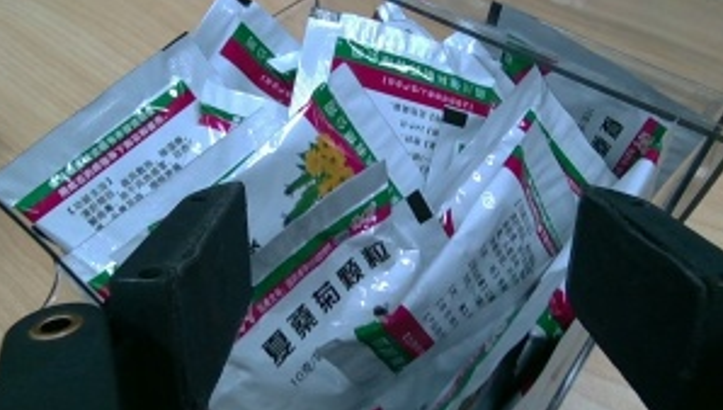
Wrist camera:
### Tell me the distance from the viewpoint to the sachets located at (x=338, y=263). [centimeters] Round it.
14

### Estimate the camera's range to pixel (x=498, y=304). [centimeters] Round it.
14

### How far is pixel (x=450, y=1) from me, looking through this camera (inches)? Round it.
8

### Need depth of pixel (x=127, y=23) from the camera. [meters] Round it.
0.36

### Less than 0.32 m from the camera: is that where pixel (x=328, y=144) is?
Yes.

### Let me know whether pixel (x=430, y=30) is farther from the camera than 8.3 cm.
Yes.

